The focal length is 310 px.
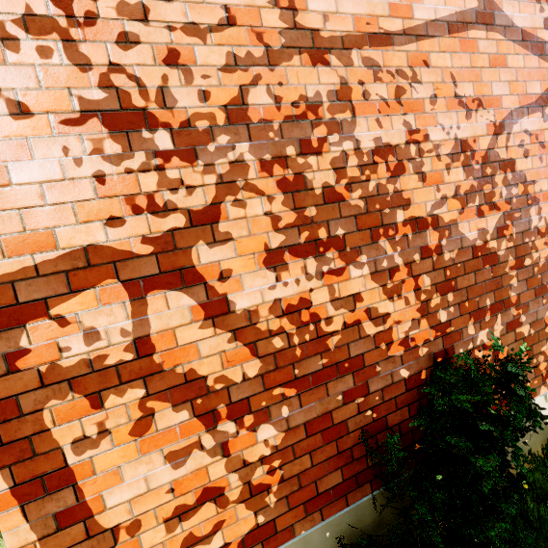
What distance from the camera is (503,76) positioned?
9.45ft

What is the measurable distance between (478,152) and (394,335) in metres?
1.91

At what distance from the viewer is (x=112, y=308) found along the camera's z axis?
190cm

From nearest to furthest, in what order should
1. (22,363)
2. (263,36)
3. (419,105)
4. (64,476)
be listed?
(22,363), (64,476), (263,36), (419,105)

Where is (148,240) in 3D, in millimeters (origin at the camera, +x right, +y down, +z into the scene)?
(-779, -213, 1939)

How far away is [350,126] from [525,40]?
7.66 ft

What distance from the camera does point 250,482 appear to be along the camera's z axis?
231 cm

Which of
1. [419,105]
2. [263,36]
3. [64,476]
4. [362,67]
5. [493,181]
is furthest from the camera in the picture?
[493,181]

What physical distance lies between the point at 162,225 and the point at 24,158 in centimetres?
78

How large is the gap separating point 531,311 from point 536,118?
203 cm

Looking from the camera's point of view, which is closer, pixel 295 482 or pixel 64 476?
pixel 64 476

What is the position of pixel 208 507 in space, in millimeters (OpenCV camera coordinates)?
(-452, 1621, 2212)

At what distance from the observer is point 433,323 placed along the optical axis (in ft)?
9.21

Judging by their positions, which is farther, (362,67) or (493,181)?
(493,181)

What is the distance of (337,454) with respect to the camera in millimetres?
2552

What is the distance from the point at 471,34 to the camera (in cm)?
271

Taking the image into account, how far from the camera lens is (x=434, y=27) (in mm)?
2560

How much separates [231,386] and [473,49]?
360cm

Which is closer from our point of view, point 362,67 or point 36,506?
point 36,506

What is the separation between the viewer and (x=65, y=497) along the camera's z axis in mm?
1903

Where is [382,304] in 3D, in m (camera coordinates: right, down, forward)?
(0.92, 0.26, 2.59)

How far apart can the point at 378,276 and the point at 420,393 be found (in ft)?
3.91

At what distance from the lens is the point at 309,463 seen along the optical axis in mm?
2467
